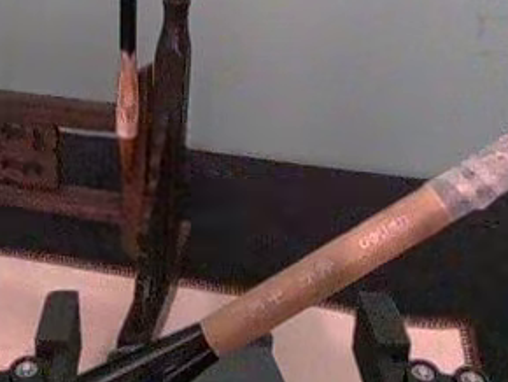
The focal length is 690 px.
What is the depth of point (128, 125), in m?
0.293
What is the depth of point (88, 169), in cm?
47.8
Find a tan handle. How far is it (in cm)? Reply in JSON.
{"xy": [419, 216], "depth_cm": 20.3}
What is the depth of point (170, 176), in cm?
30.8
